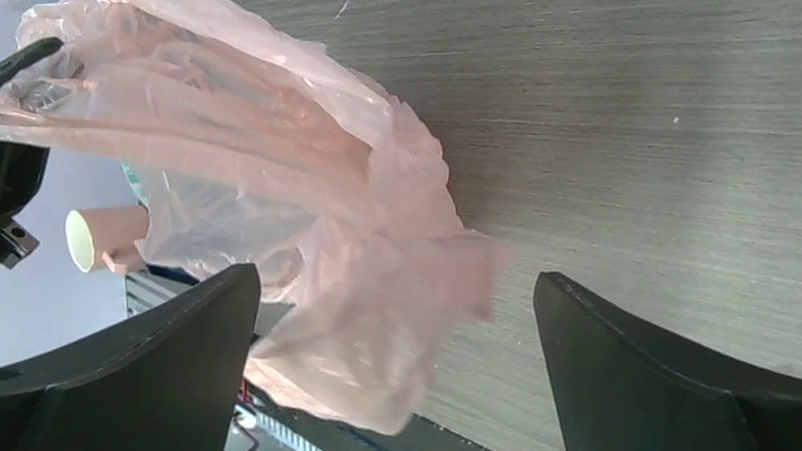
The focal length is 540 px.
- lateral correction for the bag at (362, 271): Left
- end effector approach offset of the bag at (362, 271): 0.05m
